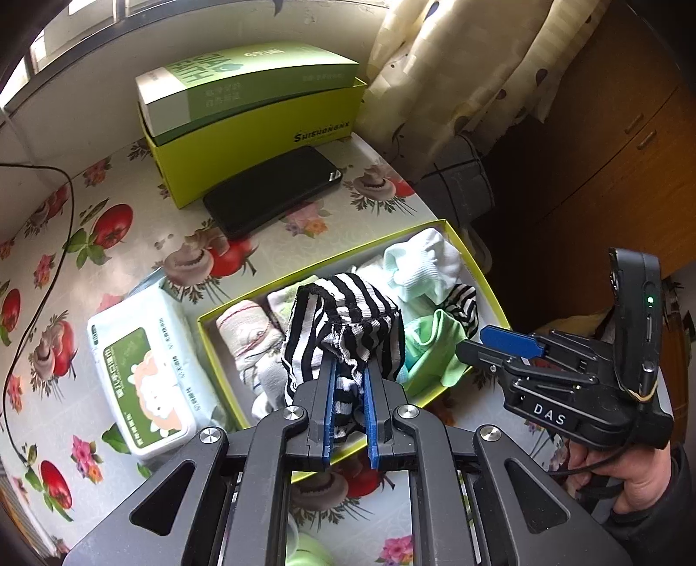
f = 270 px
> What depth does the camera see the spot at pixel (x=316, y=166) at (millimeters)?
313 mm.
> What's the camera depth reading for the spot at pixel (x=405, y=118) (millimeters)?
345 mm.
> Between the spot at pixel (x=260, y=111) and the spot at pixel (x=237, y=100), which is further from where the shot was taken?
The spot at pixel (x=260, y=111).
